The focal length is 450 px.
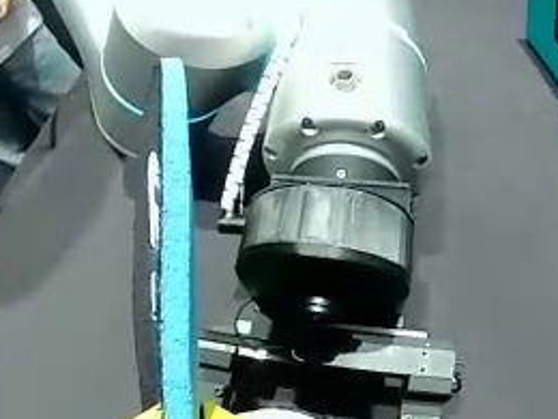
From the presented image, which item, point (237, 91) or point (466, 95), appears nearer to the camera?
point (237, 91)

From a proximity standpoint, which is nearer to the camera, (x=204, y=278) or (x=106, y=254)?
(x=204, y=278)

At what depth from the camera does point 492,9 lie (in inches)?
21.48

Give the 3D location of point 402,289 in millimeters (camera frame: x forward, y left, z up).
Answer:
(160, -45, -28)

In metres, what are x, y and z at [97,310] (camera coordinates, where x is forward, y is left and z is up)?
(0.315, 0.134, -0.075)

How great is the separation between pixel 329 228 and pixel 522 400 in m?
0.176

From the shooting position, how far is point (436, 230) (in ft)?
1.031

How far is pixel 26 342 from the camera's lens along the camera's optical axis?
0.303 metres

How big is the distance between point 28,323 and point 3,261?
0.095 meters

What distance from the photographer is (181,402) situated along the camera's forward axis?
92 millimetres

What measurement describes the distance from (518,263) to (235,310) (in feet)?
0.655

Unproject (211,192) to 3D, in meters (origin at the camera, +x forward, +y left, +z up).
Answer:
(0.382, 0.057, 0.015)

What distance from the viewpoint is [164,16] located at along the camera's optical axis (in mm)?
239

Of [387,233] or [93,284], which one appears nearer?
[387,233]

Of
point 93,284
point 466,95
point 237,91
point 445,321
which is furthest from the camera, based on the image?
point 466,95

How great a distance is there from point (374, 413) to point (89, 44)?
334mm

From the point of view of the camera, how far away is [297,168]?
0.231 metres

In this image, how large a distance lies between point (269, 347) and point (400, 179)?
106 mm

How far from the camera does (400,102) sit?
229 millimetres

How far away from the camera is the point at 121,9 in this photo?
0.797 feet

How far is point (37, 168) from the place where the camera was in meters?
0.470

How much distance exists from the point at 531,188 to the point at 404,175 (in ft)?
0.543

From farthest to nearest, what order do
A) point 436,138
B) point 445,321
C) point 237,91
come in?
point 436,138 → point 237,91 → point 445,321
